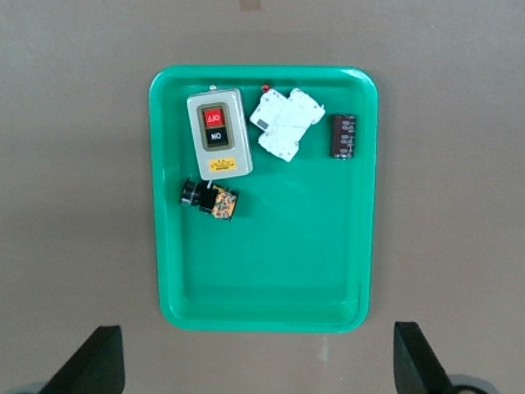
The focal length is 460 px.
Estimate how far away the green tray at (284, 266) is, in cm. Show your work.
Physical size ~ 33.0 cm
Edges: (260, 330), (263, 66)
Size in the image = sqrt((263 - 260)**2 + (330 - 66)**2) = 264 px
Distance from the camera = focal length * physical size / size in the image = 460 * 33.0 / 264 = 57.5 cm
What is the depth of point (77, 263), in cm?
59.9
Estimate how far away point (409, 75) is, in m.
0.54
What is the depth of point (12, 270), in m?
0.60
